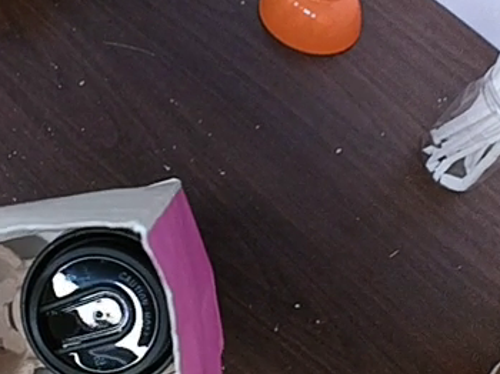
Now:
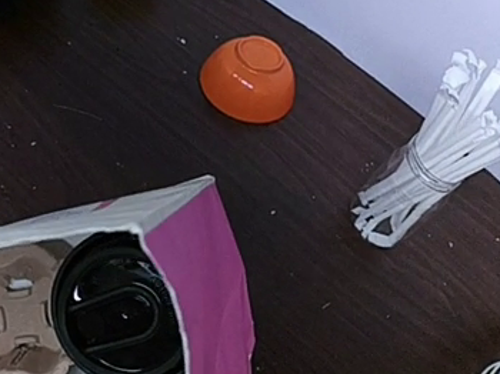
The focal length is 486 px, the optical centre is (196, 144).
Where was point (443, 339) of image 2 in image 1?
out of view
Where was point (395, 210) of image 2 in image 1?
[469, 150]
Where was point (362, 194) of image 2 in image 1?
[434, 132]
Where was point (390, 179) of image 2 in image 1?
[464, 116]
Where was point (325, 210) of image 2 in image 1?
[394, 149]
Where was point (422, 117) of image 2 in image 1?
[497, 50]
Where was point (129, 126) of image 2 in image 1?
[183, 60]
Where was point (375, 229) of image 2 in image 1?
[447, 170]
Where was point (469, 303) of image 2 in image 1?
out of view
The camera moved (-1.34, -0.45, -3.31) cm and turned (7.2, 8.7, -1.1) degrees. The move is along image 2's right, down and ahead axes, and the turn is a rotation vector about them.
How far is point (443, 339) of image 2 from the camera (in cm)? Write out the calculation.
In image 1: out of view, so can't triangulate
Depth by eye: about 43.4 cm
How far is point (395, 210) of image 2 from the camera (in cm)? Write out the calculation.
In image 1: (469, 150)
Lens distortion: too large to triangulate
Depth by eye: about 44.8 cm
